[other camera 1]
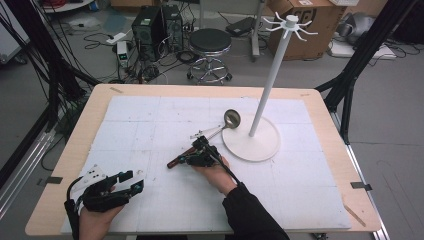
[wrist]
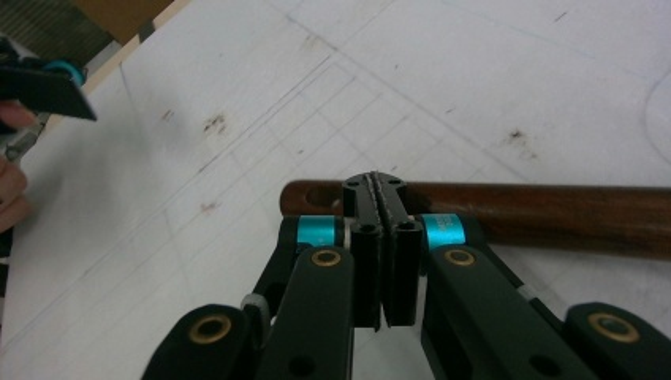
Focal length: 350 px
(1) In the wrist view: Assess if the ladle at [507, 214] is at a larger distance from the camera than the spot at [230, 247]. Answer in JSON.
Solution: {"estimate": false}
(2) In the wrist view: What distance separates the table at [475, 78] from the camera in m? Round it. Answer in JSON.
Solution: {"estimate_m": 0.13}
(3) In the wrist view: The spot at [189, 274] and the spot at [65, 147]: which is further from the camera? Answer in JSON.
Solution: {"estimate": "spot at [65, 147]"}
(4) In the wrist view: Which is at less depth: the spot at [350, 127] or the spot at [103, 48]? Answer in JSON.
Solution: {"estimate": "spot at [350, 127]"}
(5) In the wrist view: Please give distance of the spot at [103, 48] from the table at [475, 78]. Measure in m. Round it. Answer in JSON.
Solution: {"estimate_m": 3.02}
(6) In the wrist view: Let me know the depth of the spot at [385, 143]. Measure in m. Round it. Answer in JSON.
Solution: {"estimate_m": 0.14}
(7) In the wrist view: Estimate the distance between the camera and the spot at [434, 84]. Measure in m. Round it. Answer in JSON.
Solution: {"estimate_m": 0.14}
